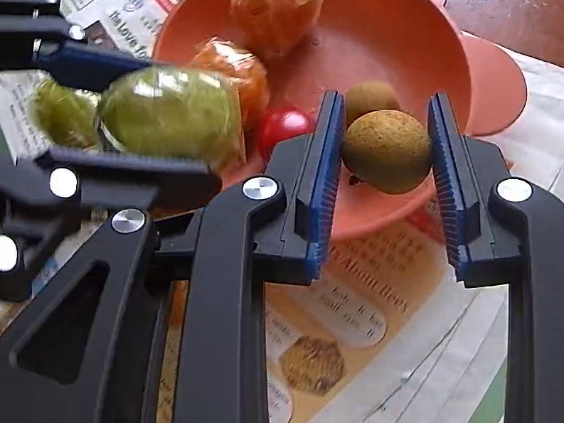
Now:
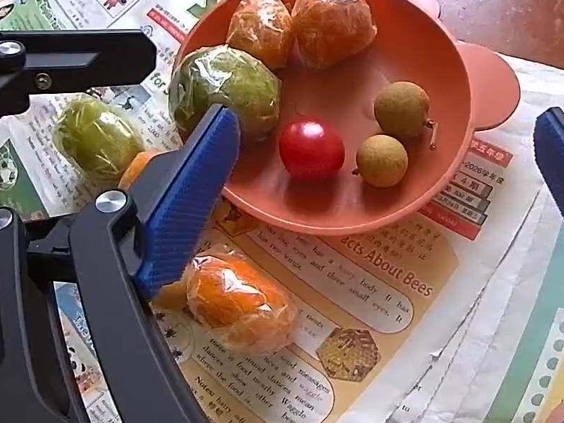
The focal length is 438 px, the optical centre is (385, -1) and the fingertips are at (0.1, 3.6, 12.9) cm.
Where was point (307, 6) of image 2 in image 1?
out of view
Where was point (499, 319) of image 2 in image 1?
[479, 343]
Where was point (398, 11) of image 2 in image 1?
out of view
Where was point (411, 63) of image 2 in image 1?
[409, 55]
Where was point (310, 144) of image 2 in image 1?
[290, 136]
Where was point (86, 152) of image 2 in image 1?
[59, 126]
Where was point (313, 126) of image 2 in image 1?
[295, 117]
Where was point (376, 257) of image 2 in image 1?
[352, 265]
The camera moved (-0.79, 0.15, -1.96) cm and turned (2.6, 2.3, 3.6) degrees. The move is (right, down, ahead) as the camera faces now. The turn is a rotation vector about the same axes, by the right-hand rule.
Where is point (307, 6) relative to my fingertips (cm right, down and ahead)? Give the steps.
Same point in image 1: out of view, so can't triangulate
Depth ≈ 21.4 cm
Right of the camera = (x − centre x) × depth ÷ focal length = (307 − 385) × 21.4 ÷ 438 = -3.8 cm
Down from the camera = (y − centre y) × depth ÷ focal length = (6 − (-1)) × 21.4 ÷ 438 = 0.3 cm
From the fingertips = (right, down, depth) − fingertips = (-3.8, 0.3, 21.4) − (0.1, 3.6, 12.9) = (-3.9, -3.3, 8.5) cm
Would closing now pinch that exact spot? no
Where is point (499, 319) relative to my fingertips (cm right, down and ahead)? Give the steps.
Same point in image 1: (479, 343)
Lens distortion: too large to triangulate
Depth ≈ 13.6 cm
Right of the camera ≈ 4.6 cm
Down from the camera ≈ 12.8 cm
From the fingertips = (right, down, depth) − fingertips = (4.6, 12.8, 13.6) − (0.1, 3.6, 12.9) = (4.5, 9.2, 0.7) cm
Would closing now pinch that exact spot? no
